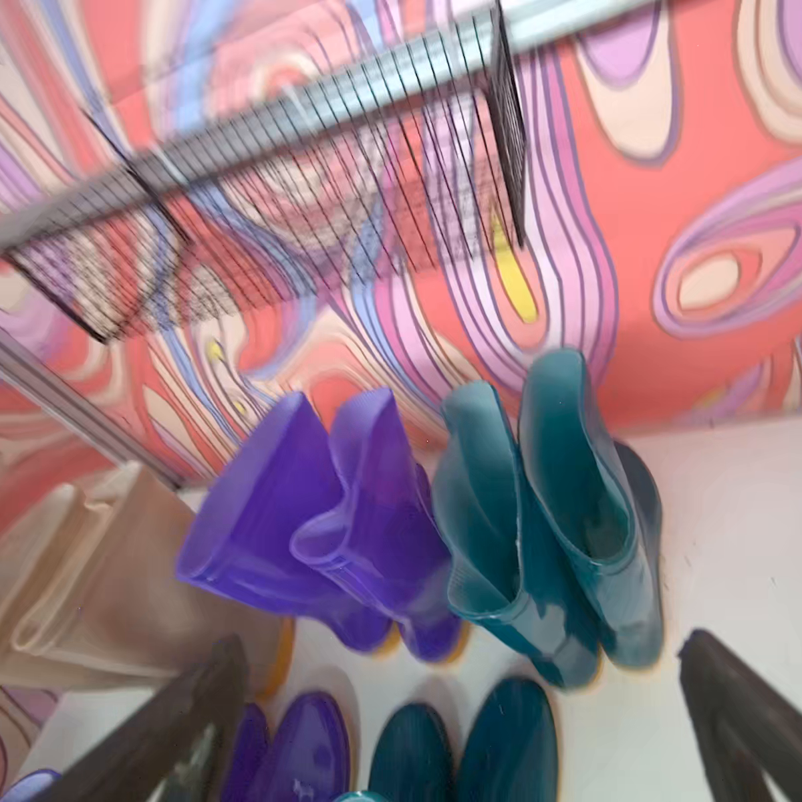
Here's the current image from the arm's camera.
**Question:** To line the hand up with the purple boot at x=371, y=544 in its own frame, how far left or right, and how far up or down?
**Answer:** Left: 0.072 meters, down: 0.146 meters

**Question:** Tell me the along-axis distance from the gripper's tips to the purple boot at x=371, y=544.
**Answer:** 0.187 meters

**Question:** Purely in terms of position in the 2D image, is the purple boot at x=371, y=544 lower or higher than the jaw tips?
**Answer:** Higher

